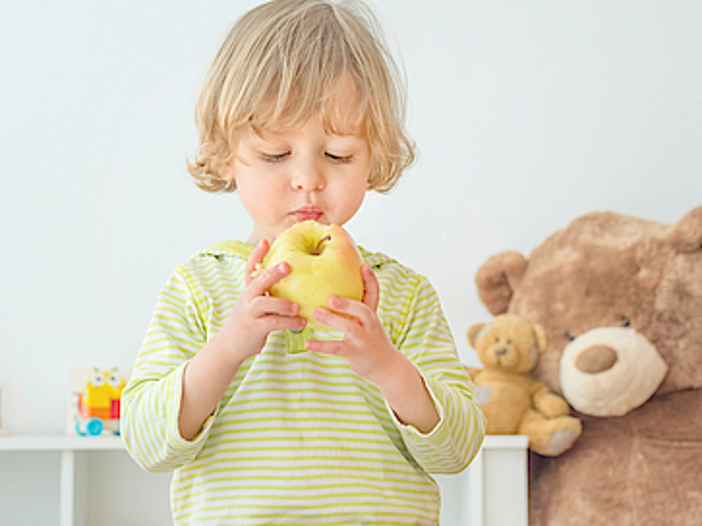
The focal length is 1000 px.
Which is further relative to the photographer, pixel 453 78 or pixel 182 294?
pixel 453 78

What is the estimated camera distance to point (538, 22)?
208cm

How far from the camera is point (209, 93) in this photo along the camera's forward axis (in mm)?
942

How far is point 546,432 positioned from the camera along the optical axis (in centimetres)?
171

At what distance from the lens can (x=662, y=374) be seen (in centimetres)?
171

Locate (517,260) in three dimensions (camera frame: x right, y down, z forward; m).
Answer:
(0.30, -0.01, 1.84)

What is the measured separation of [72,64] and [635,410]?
1.28 meters

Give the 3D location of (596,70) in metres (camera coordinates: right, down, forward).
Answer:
(0.50, -0.40, 2.07)

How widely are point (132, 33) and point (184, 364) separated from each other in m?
1.42

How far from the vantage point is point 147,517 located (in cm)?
194

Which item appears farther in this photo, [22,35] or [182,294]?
[22,35]

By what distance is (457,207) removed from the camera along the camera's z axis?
79.5 inches

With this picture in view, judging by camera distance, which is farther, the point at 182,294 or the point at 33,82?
the point at 33,82

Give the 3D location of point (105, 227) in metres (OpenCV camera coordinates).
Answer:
(-0.49, -0.07, 1.98)

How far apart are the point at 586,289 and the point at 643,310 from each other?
0.10 meters

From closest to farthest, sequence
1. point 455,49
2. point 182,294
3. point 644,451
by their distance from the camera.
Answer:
1. point 182,294
2. point 644,451
3. point 455,49

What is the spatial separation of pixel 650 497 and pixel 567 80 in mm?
852

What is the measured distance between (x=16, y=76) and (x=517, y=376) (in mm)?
1150

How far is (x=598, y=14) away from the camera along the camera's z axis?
2087 millimetres

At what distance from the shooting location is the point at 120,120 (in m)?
2.01

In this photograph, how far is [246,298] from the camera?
67cm

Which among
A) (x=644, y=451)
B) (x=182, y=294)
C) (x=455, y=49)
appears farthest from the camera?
(x=455, y=49)

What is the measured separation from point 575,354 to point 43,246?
1039 millimetres
